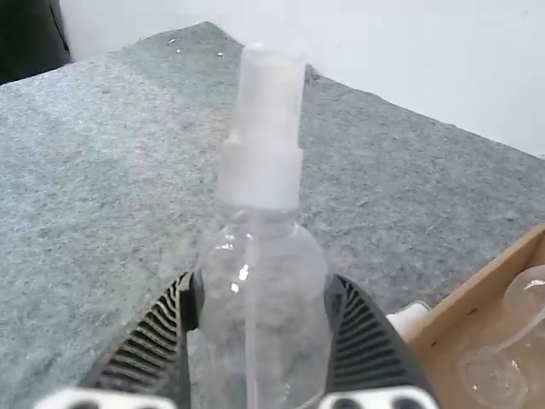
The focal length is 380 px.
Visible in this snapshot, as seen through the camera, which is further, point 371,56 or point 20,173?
point 371,56

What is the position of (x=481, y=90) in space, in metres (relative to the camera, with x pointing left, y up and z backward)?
(-0.221, 0.125, -0.423)

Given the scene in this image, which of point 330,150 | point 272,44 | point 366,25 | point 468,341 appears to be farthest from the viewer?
point 272,44

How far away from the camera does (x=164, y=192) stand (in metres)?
0.363

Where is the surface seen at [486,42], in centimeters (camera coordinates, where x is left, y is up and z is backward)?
(-21.2, 16.8, -39.6)

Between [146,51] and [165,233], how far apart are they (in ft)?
1.358

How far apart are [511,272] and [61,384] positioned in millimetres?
301

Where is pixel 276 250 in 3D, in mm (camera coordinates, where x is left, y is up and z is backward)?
(1, -15, -128)

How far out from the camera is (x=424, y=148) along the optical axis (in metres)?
0.425

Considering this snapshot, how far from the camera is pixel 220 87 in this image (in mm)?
527

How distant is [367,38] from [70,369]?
1.516ft

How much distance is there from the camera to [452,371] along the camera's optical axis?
241 millimetres

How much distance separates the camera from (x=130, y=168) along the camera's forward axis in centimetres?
39.0

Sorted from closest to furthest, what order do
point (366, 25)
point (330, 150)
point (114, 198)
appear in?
point (114, 198), point (330, 150), point (366, 25)

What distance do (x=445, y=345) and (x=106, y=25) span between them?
995 millimetres

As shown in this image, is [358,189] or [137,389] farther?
[358,189]

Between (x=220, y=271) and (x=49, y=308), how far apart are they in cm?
21.0

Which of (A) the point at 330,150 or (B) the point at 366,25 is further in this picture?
(B) the point at 366,25

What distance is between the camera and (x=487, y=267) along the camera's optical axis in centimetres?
23.5

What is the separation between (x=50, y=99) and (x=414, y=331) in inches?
20.25

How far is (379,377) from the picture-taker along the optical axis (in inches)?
3.26

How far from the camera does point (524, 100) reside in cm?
39.9

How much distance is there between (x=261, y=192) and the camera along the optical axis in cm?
12.4
